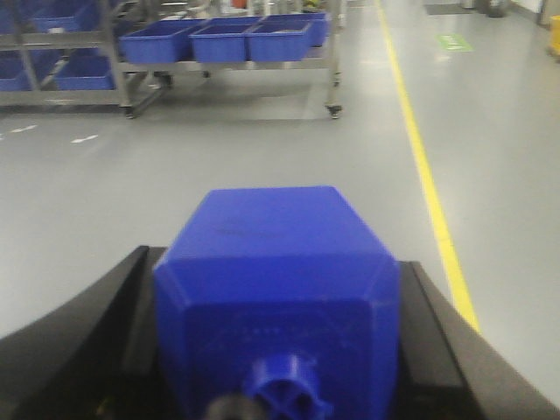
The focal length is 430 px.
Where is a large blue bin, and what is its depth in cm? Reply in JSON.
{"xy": [276, 284], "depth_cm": 7.5}
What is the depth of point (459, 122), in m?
2.60
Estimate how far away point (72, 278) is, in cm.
165.4
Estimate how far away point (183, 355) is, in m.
0.07
